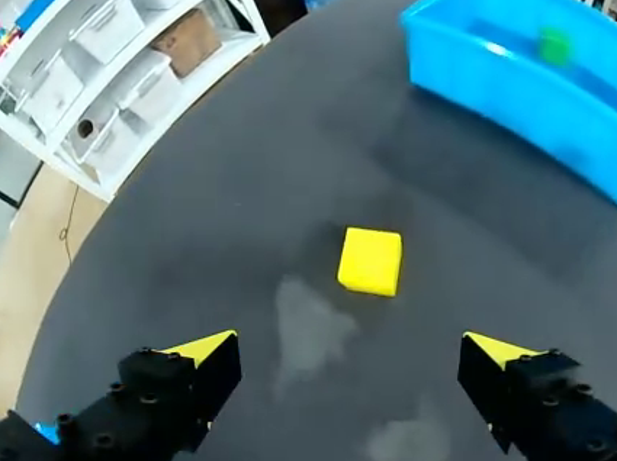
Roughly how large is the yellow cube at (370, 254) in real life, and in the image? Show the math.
Physical span ≈ 3.4 cm
Edges: (366, 292), (374, 231)
Span in the image = √((374 − 366)² + (292 − 231)²) = 62 px
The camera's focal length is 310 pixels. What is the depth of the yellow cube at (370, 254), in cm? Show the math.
Distance = focal length × physical span / span in the image = 310 × 3.4 / 62 = 17.0 cm
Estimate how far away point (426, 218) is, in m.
0.199
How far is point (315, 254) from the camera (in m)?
0.203
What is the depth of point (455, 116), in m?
0.227
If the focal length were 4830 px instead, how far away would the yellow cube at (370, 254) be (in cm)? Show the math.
Distance = focal length × physical span / span in the image = 4830 × 3.4 / 62 = 264.9 cm
